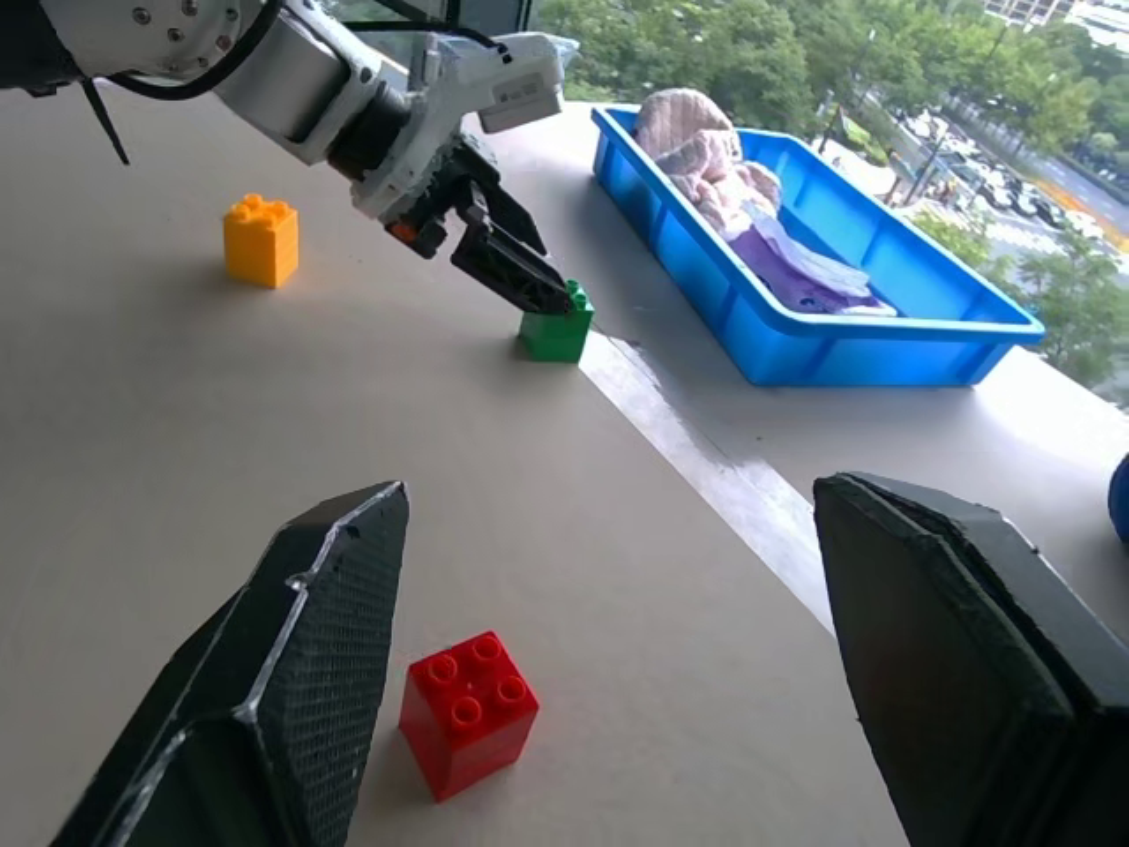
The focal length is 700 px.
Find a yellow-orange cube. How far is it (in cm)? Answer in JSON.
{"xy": [260, 228], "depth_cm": 38.1}
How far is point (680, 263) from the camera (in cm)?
53.2
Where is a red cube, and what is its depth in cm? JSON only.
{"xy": [468, 710], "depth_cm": 20.0}
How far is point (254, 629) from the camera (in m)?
0.06
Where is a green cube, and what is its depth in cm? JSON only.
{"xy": [554, 336], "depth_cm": 41.3}
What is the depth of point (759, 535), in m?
0.35
